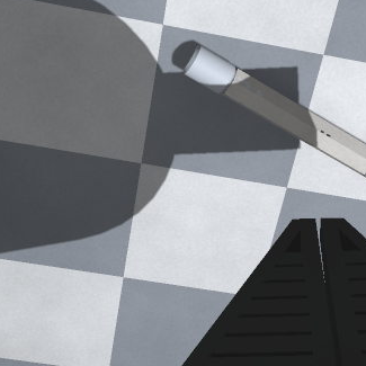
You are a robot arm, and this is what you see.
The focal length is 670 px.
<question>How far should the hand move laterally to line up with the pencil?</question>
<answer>Around 1.3 cm to the right.</answer>
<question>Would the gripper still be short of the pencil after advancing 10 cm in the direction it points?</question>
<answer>No</answer>
